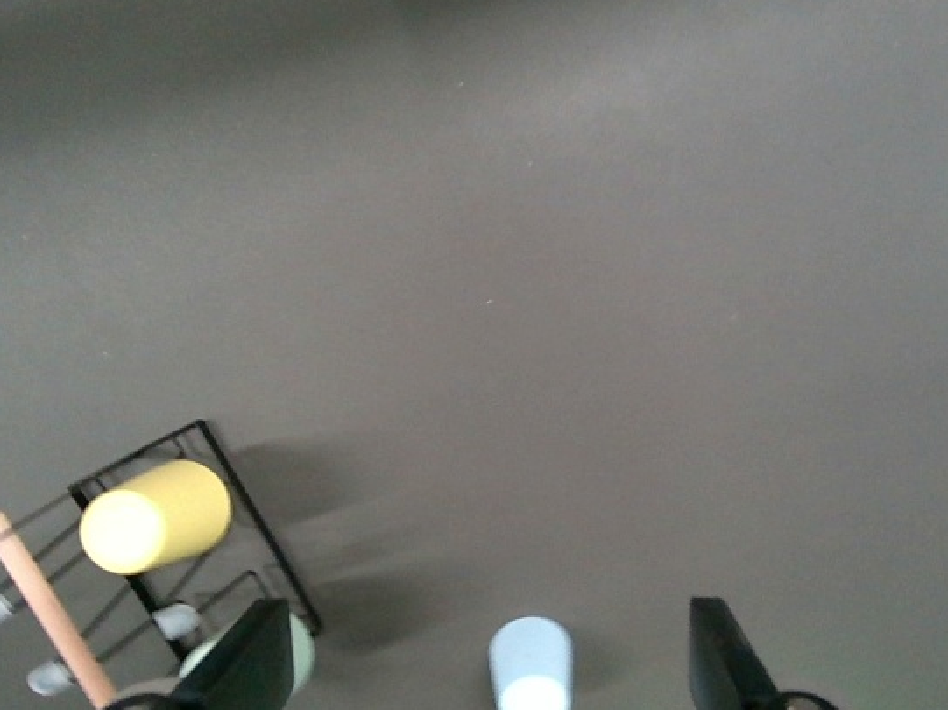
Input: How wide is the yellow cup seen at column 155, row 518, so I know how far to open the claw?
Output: The breadth of the yellow cup seen at column 155, row 518 is about 0.069m.
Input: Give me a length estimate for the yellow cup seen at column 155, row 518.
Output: Along its longest axis, the yellow cup seen at column 155, row 518 measures 0.107m.
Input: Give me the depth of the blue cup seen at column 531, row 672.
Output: The estimated depth of the blue cup seen at column 531, row 672 from the camera is 0.575m.
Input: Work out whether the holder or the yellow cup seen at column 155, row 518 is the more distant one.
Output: Comparing the holder with the yellow cup seen at column 155, row 518, the object at greater depth is the holder.
